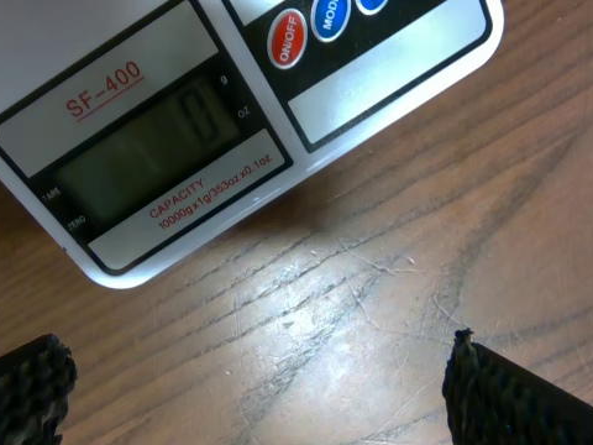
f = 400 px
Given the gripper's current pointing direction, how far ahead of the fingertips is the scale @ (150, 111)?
Around 4.4 centimetres forward.
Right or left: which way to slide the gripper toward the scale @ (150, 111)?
Easy: left.
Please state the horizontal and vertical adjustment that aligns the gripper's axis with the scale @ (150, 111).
Move the gripper 3.1 centimetres left and 5.1 centimetres up.
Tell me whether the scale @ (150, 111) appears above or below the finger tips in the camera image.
The scale @ (150, 111) appears above the finger tips in the camera image.
